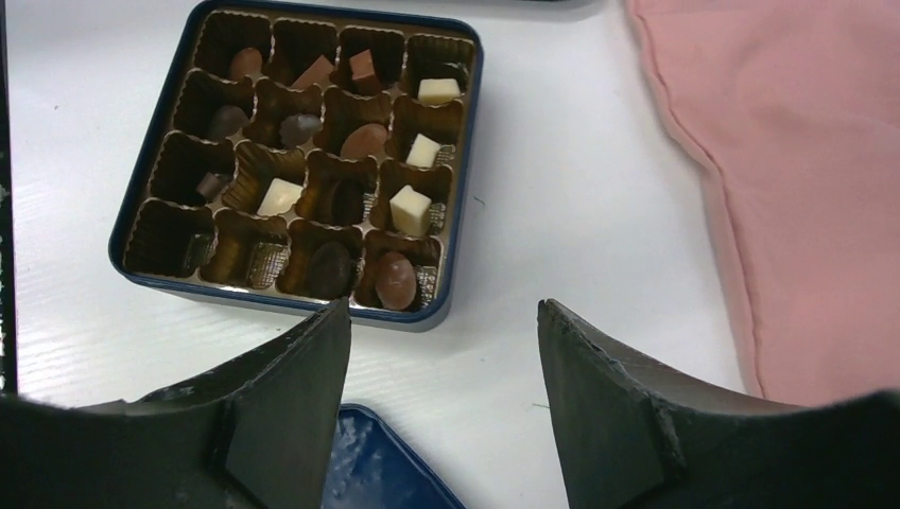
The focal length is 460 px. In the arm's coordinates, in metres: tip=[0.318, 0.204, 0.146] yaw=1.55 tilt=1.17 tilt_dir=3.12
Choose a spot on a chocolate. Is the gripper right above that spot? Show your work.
Chocolate: pixel (395, 278)
Spot straight below the gripper: (443, 346)
Error right in the image ≈ -0.029 m
Error up in the image ≈ 0.036 m
Image right, in the arm's axes = (cos(yaw), sin(yaw)) = (cos(1.55), sin(1.55)) = (0.021, 1.000)
Image up, in the arm's axes = (-sin(yaw), cos(yaw)) = (-1.000, 0.021)
Move = error right × image right + error up × image up = -0.029 × (0.021, 1.000) + 0.036 × (-1.000, 0.021) = (-0.037, -0.028) m
New position = tip + move = (0.318, 0.204) + (-0.037, -0.028) = (0.281, 0.176) m
Length of the move = √((-0.037)² + (-0.028)²) = 0.046 m
Lined up (within 0.02 m)? 0.046 ≥ 0.02, so no
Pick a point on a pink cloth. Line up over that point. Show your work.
Pink cloth: pixel (773, 71)
Spot straight below the gripper: (443, 346)
Error right in the image ≈ 0.214 m
Error up in the image ≈ 0.174 m
Image right, in the arm's axes = (cos(yaw), sin(yaw)) = (cos(1.55), sin(1.55)) = (0.021, 1.000)
Image up, in the arm's axes = (-sin(yaw), cos(yaw)) = (-1.000, 0.021)
Move = error right × image right + error up × image up = 0.214 × (0.021, 1.000) + 0.174 × (-1.000, 0.021) = (-0.170, 0.218) m
New position = tip + move = (0.318, 0.204) + (-0.170, 0.218) = (0.148, 0.422) m
Length of the move = √((-0.170)² + 0.218²) = 0.276 m
Lined up to begin with (within 0.02 m)? 0.276 ≥ 0.02, so no
